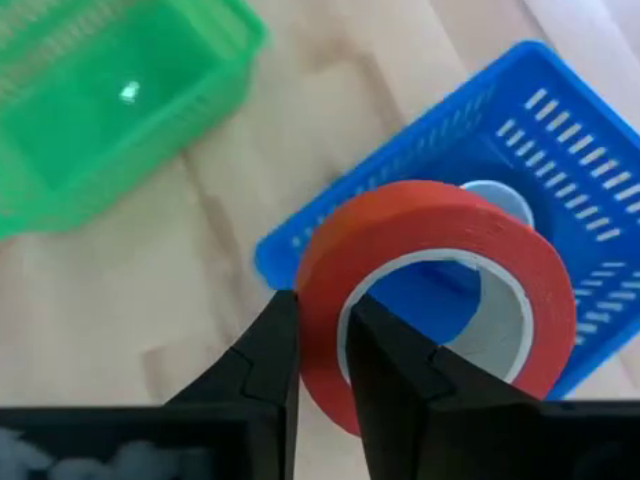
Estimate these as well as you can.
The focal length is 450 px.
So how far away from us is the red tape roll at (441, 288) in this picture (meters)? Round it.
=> It's roughly 0.23 m from the lens.
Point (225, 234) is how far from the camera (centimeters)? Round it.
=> Point (225, 234) sits about 23 cm away.
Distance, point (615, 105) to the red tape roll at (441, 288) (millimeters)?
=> Close to 140 mm.
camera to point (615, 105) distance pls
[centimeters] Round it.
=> It's about 25 cm away.
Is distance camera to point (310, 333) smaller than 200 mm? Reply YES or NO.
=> YES
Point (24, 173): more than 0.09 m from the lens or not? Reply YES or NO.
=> YES
